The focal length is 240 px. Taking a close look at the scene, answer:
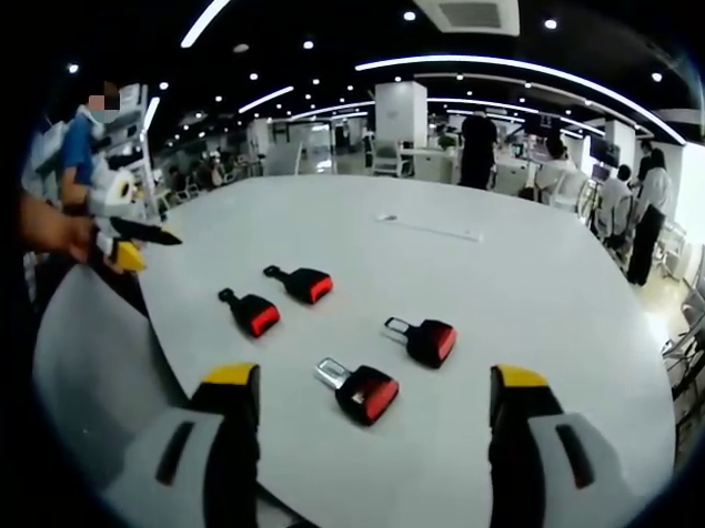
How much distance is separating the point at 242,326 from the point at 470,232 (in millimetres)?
557

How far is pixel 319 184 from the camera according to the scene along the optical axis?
1175mm

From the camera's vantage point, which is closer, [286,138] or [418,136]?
[418,136]

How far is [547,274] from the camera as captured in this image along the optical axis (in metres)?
0.372

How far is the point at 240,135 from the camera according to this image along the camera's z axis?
4.855 metres

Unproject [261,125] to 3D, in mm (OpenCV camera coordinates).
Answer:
(-2280, -3415, 4768)

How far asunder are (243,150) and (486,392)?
6417mm

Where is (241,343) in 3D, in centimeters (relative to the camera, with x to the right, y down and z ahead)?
(-15.4, 10.8, 28.4)

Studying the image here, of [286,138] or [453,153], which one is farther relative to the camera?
[286,138]

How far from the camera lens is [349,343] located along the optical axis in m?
0.283

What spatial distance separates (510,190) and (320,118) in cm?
511.2

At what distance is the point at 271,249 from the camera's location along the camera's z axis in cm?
53.3

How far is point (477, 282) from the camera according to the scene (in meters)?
0.370

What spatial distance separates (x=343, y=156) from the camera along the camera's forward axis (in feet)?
17.466

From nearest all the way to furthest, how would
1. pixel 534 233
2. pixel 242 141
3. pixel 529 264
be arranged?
1. pixel 529 264
2. pixel 534 233
3. pixel 242 141

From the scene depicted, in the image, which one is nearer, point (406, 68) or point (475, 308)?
point (475, 308)

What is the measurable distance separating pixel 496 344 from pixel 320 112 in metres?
6.607

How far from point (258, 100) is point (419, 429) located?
6.653 metres

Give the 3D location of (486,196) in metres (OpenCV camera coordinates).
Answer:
(0.592, -0.302, 0.889)

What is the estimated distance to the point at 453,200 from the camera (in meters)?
0.824

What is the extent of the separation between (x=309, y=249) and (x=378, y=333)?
0.948ft

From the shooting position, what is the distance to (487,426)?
0.162 meters

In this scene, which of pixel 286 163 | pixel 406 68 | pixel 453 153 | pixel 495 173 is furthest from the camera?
pixel 406 68
